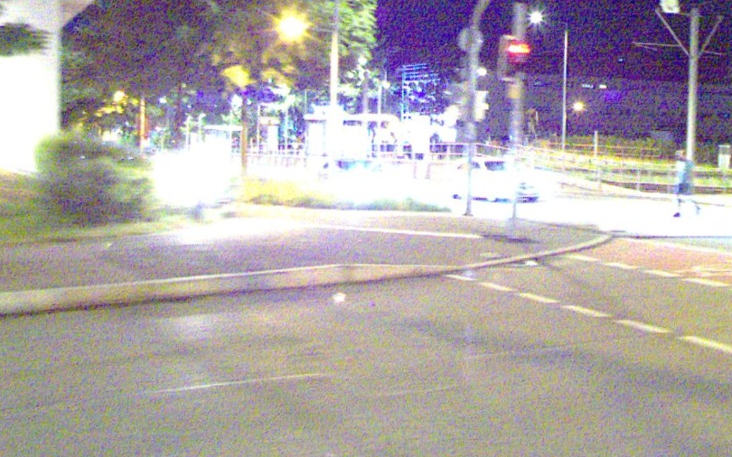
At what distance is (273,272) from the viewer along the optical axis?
862cm

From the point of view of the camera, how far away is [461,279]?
910cm

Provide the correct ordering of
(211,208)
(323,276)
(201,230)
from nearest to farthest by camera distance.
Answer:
1. (323,276)
2. (201,230)
3. (211,208)

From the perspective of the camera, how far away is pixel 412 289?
851cm

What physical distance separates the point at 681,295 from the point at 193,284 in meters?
4.59

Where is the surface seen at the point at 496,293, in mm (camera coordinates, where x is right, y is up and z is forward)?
(1224, -575, 8425)

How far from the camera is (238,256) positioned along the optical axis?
9013 millimetres

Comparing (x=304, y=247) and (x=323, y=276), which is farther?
(x=304, y=247)

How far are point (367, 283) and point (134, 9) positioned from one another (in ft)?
87.0

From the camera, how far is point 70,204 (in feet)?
35.2

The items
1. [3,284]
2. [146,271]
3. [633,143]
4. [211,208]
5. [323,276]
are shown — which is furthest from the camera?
[633,143]

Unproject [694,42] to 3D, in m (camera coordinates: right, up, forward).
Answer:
(13.68, 7.41, 36.32)

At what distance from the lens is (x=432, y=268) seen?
993 cm

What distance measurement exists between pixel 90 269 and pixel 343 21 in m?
24.4

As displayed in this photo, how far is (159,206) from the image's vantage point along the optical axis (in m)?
11.8

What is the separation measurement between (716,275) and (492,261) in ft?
8.11

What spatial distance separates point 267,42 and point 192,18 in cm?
332

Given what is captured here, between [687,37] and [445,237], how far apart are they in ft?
92.1

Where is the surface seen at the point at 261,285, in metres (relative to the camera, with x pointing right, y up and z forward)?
(-0.97, -0.51, 8.46)

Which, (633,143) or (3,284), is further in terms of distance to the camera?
(633,143)

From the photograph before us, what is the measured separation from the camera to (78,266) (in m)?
8.15

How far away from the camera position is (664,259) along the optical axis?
11.0 meters

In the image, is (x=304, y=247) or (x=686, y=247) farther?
(x=686, y=247)
